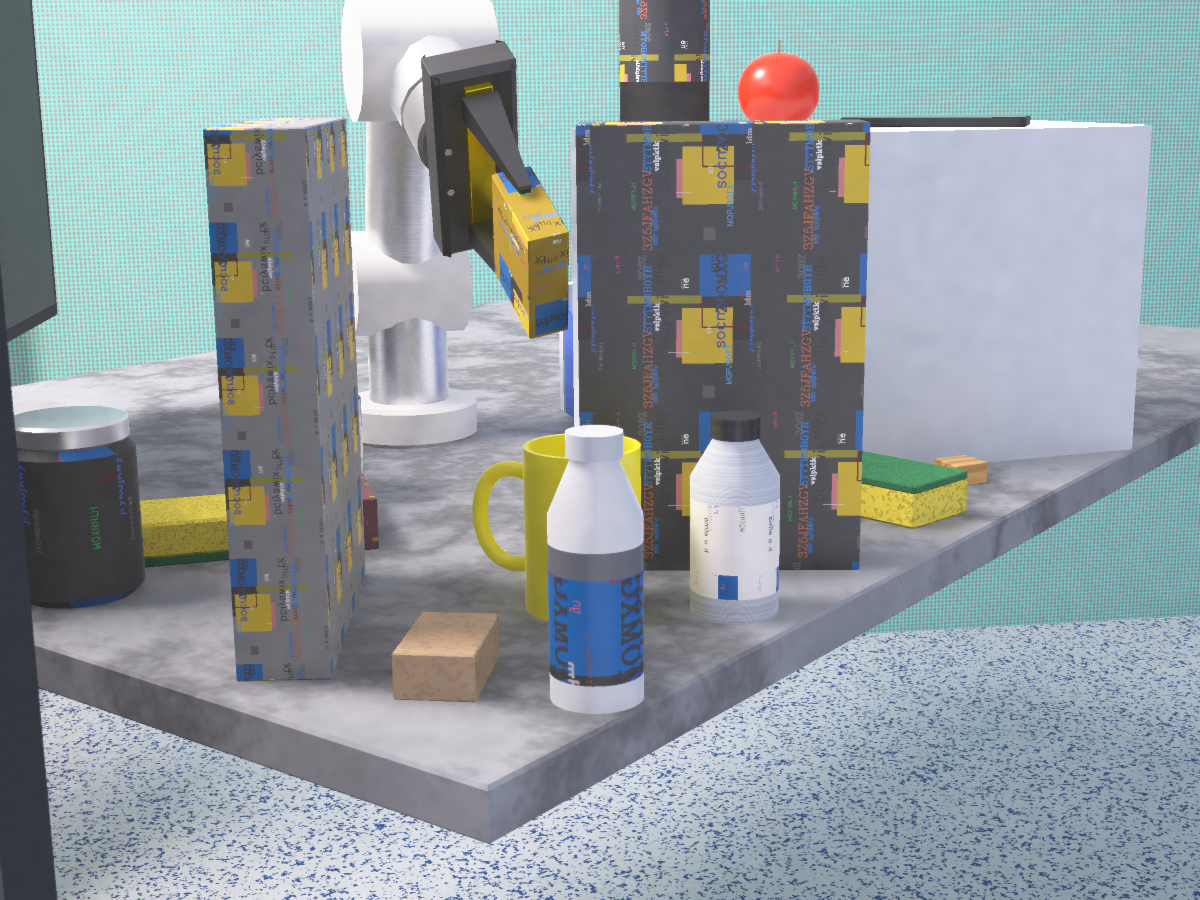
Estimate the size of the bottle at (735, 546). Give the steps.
Real span ≈ 12.8 cm
Endpoints: (735, 411), (735, 623)
Span in pixels = 623 - 411 = 212 px
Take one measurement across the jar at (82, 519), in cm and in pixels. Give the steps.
Real span ≈ 12.7 cm
Endpoints: (72, 406), (90, 605)
Span in pixels = √((90 - 72)² + (605 - 406)²) = 200 px
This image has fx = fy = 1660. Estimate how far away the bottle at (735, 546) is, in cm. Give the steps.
Distance from the camera = focal length · real span / span in pixels = 1660 · 12.8 / 212 = 100.2 cm
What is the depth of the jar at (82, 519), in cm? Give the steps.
Distance from the camera = focal length · real span / span in pixels = 1660 · 12.7 / 200 = 105.4 cm
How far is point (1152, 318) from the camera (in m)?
3.609
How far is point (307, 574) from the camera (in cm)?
90.2
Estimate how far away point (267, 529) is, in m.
0.895
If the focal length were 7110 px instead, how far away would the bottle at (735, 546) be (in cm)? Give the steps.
Distance from the camera = focal length · real span / span in pixels = 7110 · 12.8 / 212 = 429.3 cm
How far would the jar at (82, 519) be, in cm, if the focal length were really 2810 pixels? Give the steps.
Distance from the camera = focal length · real span / span in pixels = 2810 · 12.7 / 200 = 178.4 cm
